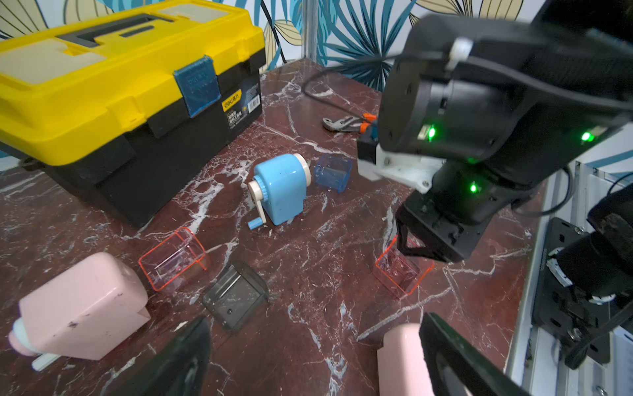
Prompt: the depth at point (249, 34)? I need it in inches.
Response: approx. 14.8 in

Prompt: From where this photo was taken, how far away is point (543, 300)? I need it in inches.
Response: approx. 11.2 in

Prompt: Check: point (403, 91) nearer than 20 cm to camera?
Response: yes

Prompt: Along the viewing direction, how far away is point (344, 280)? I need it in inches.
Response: approx. 11.5 in

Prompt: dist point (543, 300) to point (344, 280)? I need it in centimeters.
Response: approx. 25.7 cm

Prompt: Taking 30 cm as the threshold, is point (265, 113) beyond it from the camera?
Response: yes

